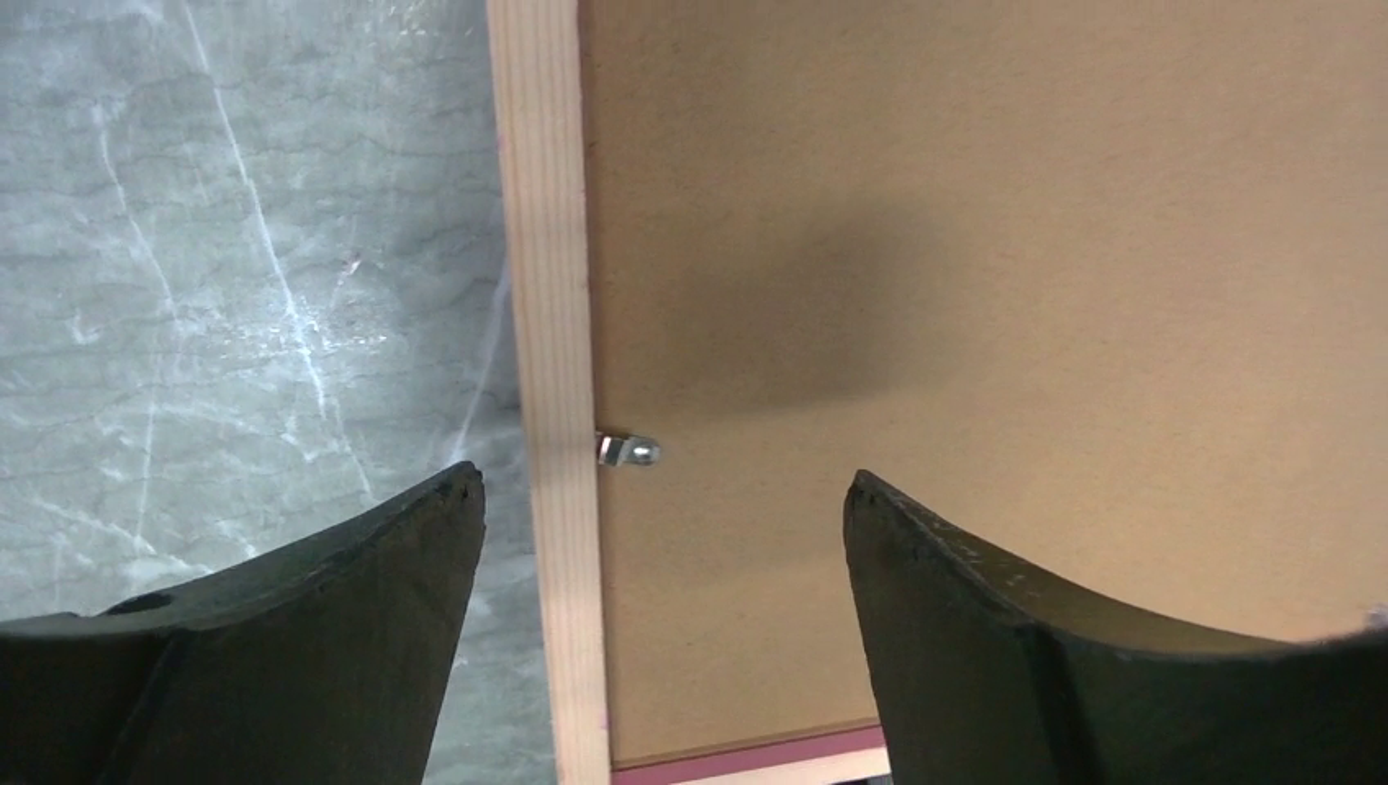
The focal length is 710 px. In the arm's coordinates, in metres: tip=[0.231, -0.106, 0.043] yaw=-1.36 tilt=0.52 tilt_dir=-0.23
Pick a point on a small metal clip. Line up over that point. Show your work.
Small metal clip: pixel (624, 450)
Spot straight below the gripper: (640, 420)
Error right in the picture ≈ -0.005 m
Error up in the picture ≈ -0.007 m
Picture right, in the arm's axes = (cos(yaw), sin(yaw)) = (cos(-1.36), sin(-1.36)) = (0.209, -0.978)
Picture up, in the arm's axes = (-sin(yaw), cos(yaw)) = (0.978, 0.209)
Move = error right × picture right + error up × picture up = -0.005 × (0.209, -0.978) + (-0.007) × (0.978, 0.209) = (-0.008, 0.003) m
Goal = tip + move = (0.231, -0.106) + (-0.008, 0.003) = (0.223, -0.103) m
Distance to move = √((-0.008)² + 0.003²) = 0.009 m
Lined up already (within 0.02 m)? 0.009 < 0.02, so yes
